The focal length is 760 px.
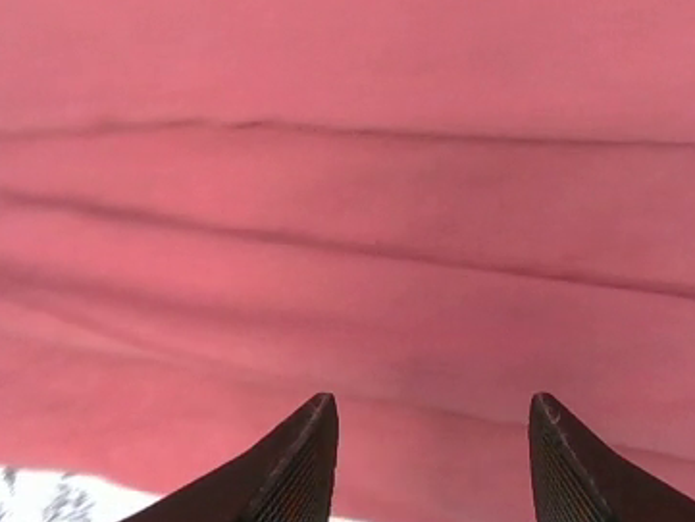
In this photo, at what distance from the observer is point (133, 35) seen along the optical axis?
22.3cm

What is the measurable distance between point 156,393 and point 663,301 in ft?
0.502

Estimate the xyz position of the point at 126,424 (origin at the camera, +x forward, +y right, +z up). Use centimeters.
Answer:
(24.5, -6.9, -5.2)

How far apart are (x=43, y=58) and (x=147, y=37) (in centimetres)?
3.4

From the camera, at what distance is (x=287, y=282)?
22.1 cm

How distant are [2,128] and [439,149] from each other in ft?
0.429

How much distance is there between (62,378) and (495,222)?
0.147 meters

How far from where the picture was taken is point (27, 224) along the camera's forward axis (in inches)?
9.48

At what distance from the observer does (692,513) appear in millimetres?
82

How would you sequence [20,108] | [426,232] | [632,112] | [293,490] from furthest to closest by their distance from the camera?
[20,108], [426,232], [632,112], [293,490]

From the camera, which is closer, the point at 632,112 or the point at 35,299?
the point at 632,112

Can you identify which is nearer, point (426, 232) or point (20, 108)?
point (426, 232)

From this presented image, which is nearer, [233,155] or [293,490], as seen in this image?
[293,490]

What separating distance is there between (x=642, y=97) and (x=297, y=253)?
0.334 ft

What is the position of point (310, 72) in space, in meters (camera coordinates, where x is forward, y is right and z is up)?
(0.209, -0.009, 0.050)

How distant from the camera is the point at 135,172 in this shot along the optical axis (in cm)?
22.9

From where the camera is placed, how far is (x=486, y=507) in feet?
0.698

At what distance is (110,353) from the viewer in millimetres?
243

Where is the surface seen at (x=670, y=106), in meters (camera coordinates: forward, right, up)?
(0.184, 0.081, 0.039)

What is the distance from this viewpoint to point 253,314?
0.226 m

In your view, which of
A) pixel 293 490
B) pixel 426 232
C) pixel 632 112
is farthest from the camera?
pixel 426 232

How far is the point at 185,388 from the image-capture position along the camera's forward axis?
0.237 meters

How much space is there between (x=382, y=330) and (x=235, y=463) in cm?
11.1
